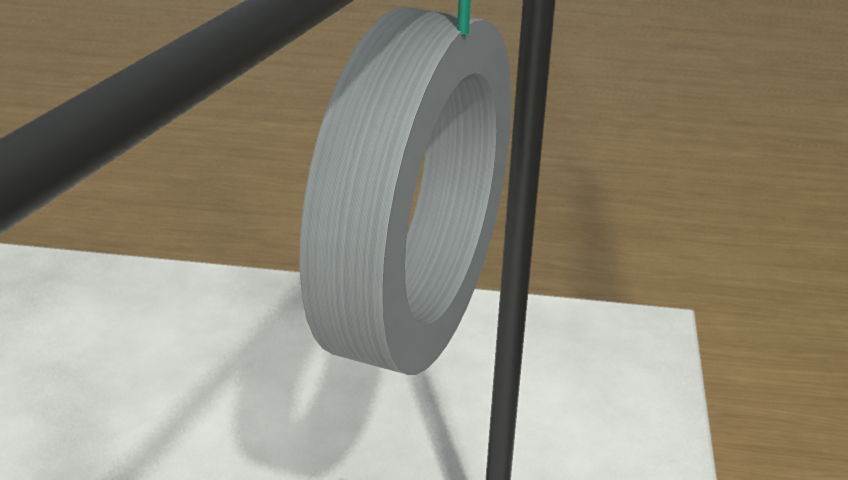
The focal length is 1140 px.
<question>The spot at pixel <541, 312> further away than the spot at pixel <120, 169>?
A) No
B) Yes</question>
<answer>A</answer>
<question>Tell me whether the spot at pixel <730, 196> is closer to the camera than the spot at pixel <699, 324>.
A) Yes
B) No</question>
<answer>B</answer>
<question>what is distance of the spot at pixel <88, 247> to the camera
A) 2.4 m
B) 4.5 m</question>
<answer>A</answer>
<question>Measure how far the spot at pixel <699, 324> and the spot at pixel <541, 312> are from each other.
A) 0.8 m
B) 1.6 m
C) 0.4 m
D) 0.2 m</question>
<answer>B</answer>
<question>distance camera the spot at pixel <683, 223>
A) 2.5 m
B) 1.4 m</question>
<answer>A</answer>
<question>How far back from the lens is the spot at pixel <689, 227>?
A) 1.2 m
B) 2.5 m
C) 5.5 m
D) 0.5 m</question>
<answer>B</answer>
